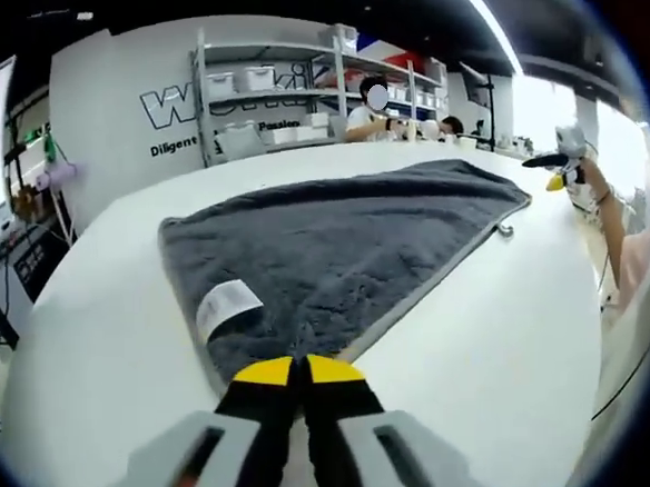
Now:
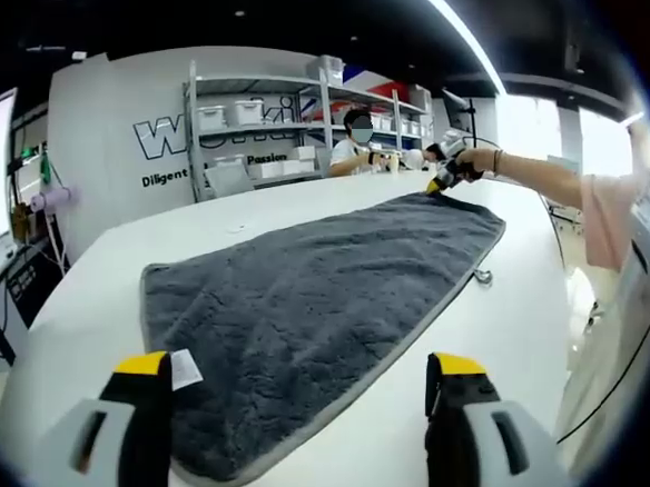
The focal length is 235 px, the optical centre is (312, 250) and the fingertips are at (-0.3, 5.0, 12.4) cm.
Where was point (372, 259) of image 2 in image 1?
[403, 206]
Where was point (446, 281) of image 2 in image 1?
[474, 227]
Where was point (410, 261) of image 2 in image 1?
[439, 210]
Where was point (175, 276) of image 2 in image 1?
[195, 224]
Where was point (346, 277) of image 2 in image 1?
[380, 219]
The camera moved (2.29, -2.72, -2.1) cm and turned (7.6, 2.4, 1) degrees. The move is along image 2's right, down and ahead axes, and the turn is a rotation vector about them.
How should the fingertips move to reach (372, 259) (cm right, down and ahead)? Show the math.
Match in image 1: (403, 206)
Lens distortion: too large to triangulate
Depth ≈ 30.4 cm
Right of the camera = (x - centre x) × depth / focal length = (372 - 312) × 30.4 / 235 = 7.8 cm
Down from the camera = (y - centre y) × depth / focal length = (259 - 250) × 30.4 / 235 = 1.2 cm
Offset = (right, down, depth) - fingertips = (7.8, 1.2, 30.4) - (-0.3, 5.0, 12.4) = (8.1, -3.8, 18.0) cm
Between the fingers? no
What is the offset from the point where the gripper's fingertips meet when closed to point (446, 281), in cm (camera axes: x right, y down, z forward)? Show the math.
Match in image 1: (474, 227)
Lens distortion: too large to triangulate
Depth ≈ 24.2 cm
Right of the camera ≈ 15.8 cm
Down from the camera ≈ 3.7 cm
Offset = (right, down, depth) - fingertips = (15.8, 3.7, 24.2) - (-0.3, 5.0, 12.4) = (16.1, -1.3, 11.8) cm
Between the fingers? no
